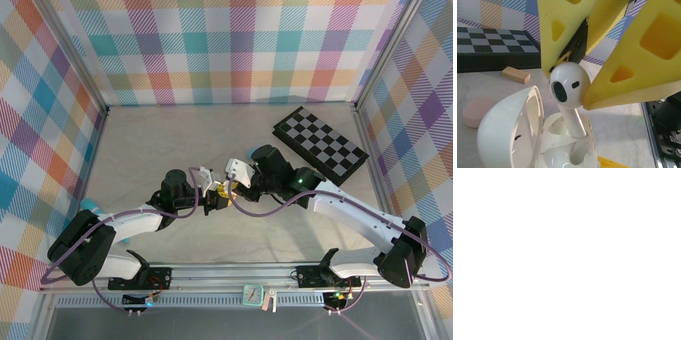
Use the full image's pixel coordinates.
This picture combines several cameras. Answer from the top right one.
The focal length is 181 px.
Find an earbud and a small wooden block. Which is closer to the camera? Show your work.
Earbud: pixel (566, 86), depth ≈ 5.3 cm
Small wooden block: pixel (516, 74), depth ≈ 42.5 cm
Comparison: 5.3 < 42.5
Closer: earbud
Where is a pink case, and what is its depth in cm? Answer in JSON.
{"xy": [476, 112], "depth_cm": 29.3}
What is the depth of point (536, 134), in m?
0.074
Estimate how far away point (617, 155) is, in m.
0.319
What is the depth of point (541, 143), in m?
0.071
